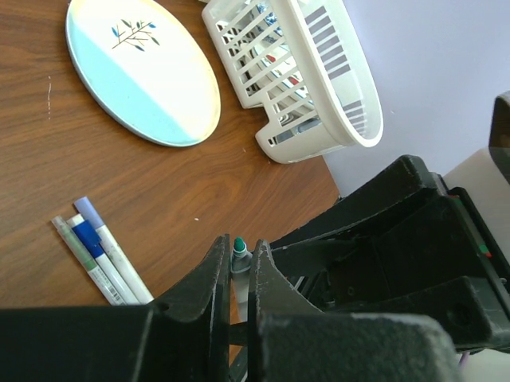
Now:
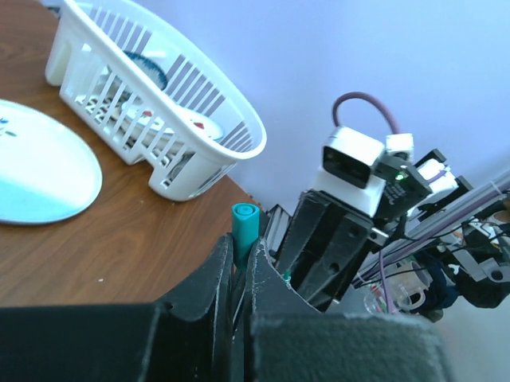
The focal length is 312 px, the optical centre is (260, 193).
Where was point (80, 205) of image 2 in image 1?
[196, 137]
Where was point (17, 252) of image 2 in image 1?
[138, 166]
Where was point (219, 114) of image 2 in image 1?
[337, 84]
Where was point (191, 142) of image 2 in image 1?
[323, 111]
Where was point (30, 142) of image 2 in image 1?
[169, 56]
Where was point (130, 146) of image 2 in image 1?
[253, 91]
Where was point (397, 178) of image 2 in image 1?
out of view
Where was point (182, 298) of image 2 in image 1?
on the gripper
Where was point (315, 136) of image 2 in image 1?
[428, 143]
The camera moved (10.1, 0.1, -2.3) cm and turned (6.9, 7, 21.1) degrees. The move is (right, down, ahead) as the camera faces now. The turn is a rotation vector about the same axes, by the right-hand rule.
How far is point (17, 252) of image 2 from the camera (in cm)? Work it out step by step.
In image 1: (138, 166)
Lens distortion: small
Without the rotation = (138, 166) rotated by (-6.9, -7, -21.1) degrees = (97, 258)
Shift in x = 97 − 17 = 80 px
Pixels from centre = 97 − 260 = -163 px
Depth = (focal length × move right − pixels from centre × move ahead) ÷ shift = (312 × 10.1 − (-163) × (-2.3)) ÷ 80 = (3151.2 − 374.9) ÷ 80 = 2776.3 ÷ 80 = 34.7 cm
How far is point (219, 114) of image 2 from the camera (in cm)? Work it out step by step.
In image 1: (337, 84)
Lens distortion: small
Without the rotation = (337, 84) rotated by (-6.9, -7, -21.1) degrees = (261, 113)
Shift in x = 261 − 219 = 42 px
Pixels from centre = 261 − 260 = 1 px
Depth = (focal length × move right − pixels from centre × move ahead) ÷ shift = (312 × 10.1 − 1 × (-2.3)) ÷ 42 = (3151.2 − (-2.3)) ÷ 42 = 3153.5 ÷ 42 = 75.1 cm
